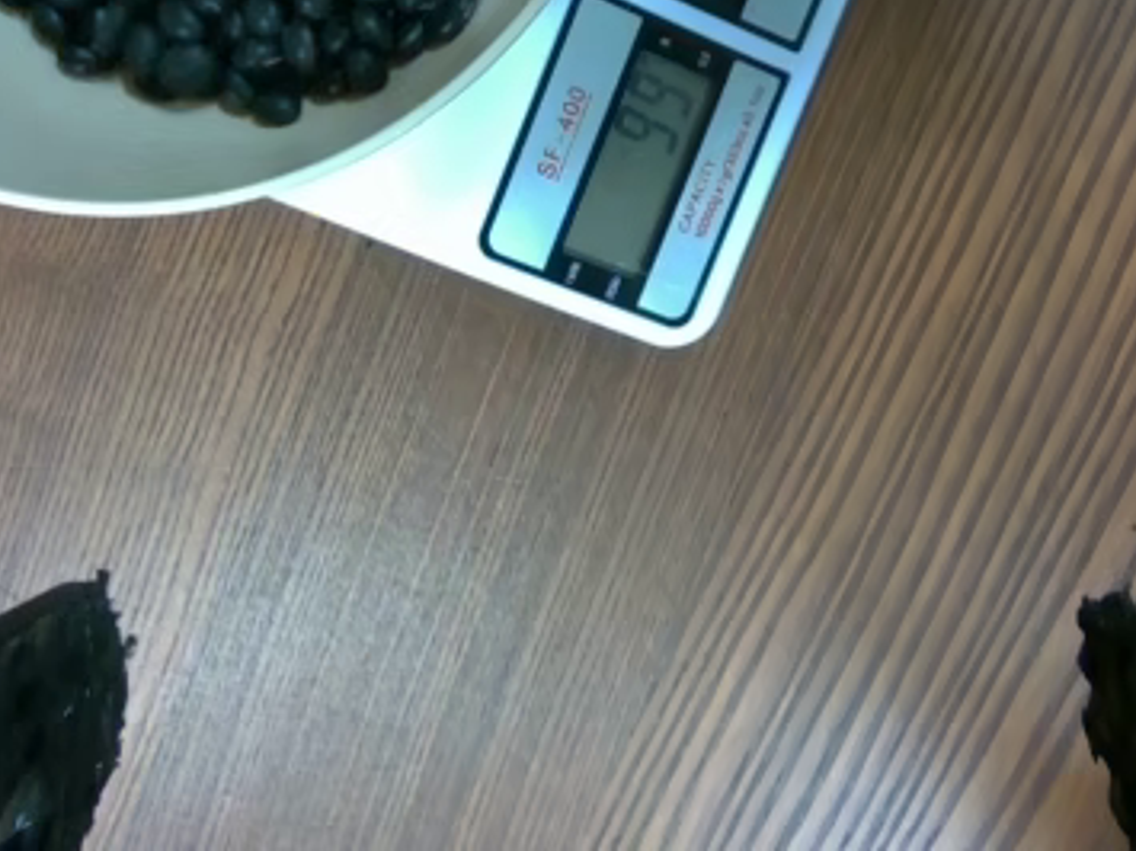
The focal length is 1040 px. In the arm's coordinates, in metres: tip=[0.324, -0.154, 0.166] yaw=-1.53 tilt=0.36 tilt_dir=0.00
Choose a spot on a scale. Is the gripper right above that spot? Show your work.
Scale: pixel (580, 183)
Going straight down, the gripper lands at: (613, 345)
Error right in the picture ≈ -0.008 m
Error up in the picture ≈ 0.042 m
Picture right, in the arm's axes = (cos(yaw), sin(yaw)) = (cos(-1.53), sin(-1.53)) = (0.041, -0.999)
Picture up, in the arm's axes = (-sin(yaw), cos(yaw)) = (0.999, 0.041)
Move = error right * picture right + error up * picture up = -0.008 * (0.041, -0.999) + 0.042 * (0.999, 0.041) = (0.042, 0.010) m
New position = tip + move = (0.324, -0.154) + (0.042, 0.010) = (0.366, -0.144) m
Length of the move = sqrt(0.042^2 + 0.010^2) = 0.043 m
Lined up (within 0.02 m)? 0.043 >= 0.02, so no
